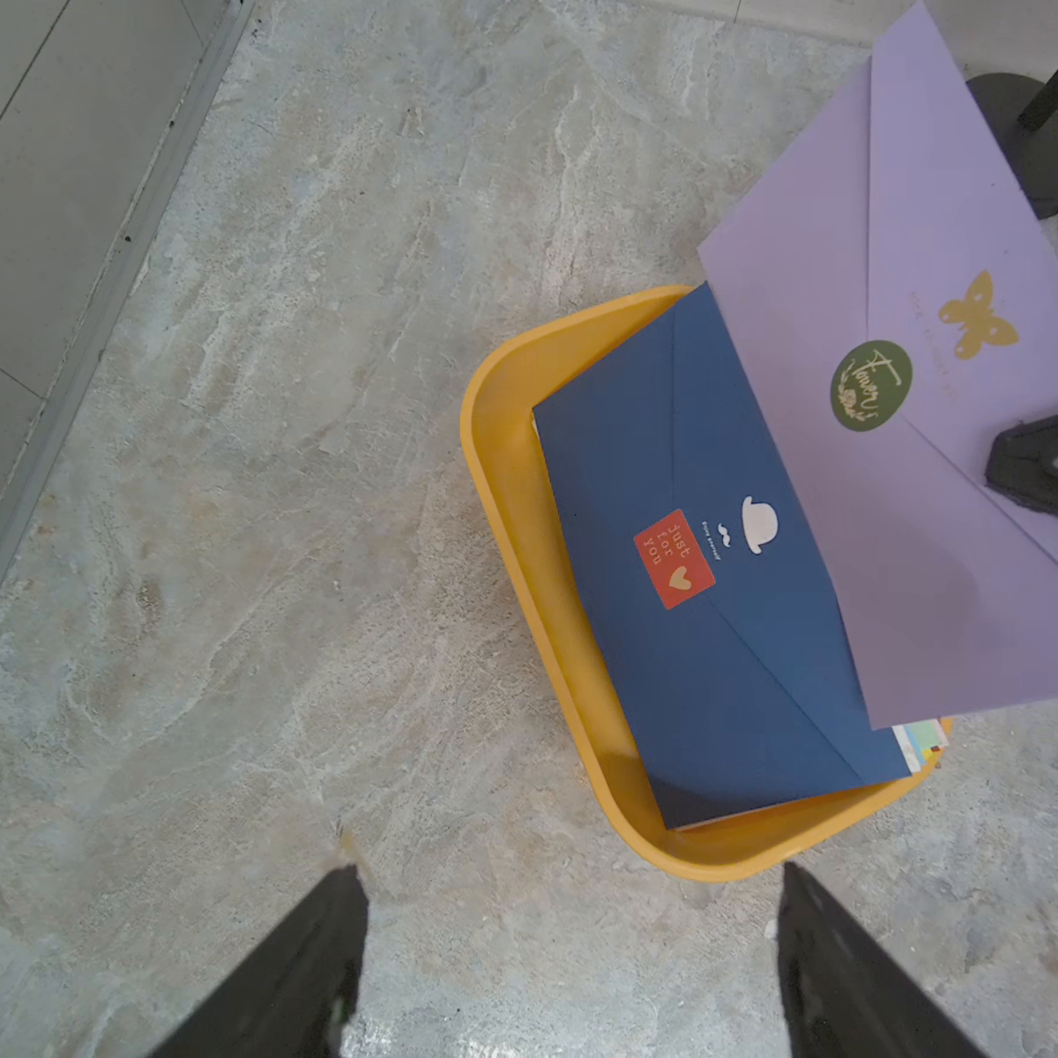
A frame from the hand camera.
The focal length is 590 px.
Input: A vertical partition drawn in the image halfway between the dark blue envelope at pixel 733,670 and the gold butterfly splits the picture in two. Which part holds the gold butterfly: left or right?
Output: Right.
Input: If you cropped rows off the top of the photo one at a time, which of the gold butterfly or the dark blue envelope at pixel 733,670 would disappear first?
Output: The gold butterfly.
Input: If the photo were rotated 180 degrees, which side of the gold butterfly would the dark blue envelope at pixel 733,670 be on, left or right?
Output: Right.
